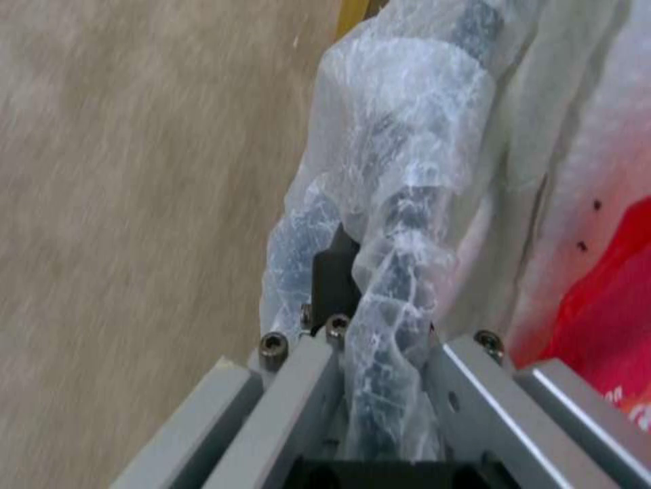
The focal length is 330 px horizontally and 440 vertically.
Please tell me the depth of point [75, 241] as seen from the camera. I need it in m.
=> About 0.366m
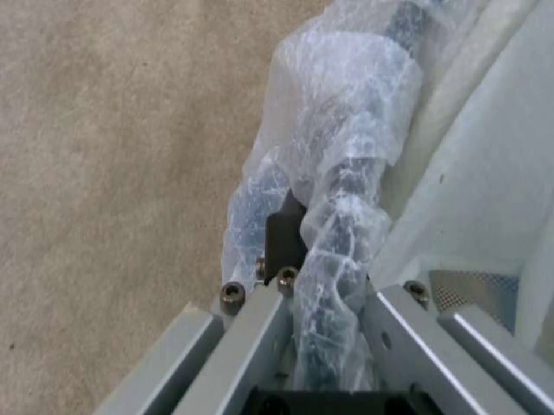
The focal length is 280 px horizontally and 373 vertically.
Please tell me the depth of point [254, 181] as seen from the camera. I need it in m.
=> About 0.154m
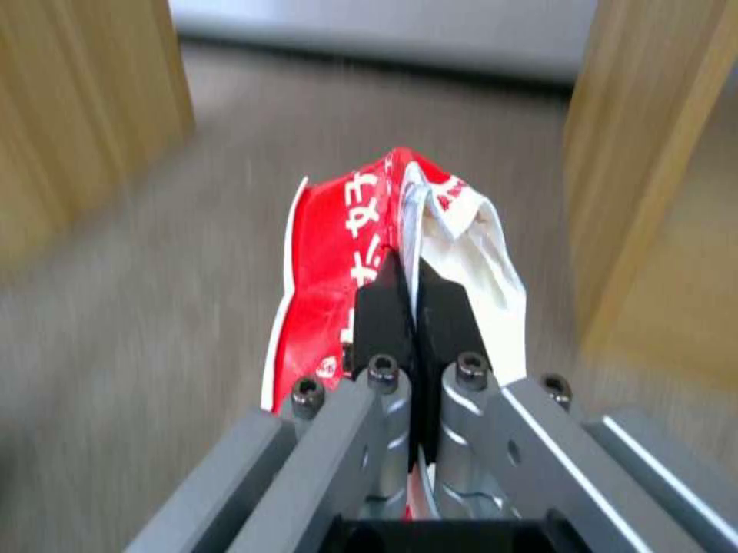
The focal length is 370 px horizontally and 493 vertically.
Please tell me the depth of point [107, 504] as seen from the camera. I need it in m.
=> About 0.283m
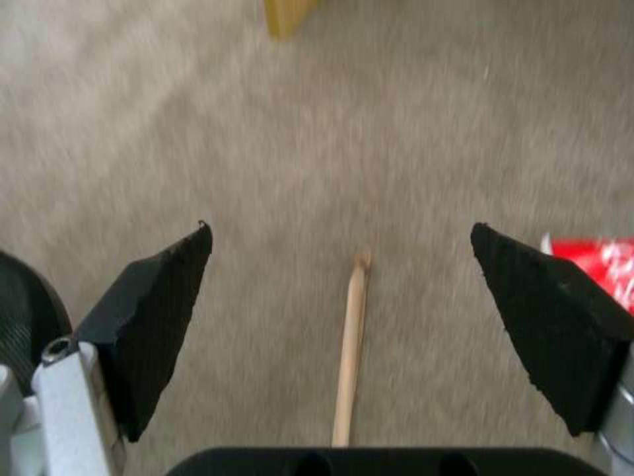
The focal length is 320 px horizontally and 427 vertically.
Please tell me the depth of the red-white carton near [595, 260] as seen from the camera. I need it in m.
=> About 0.265m
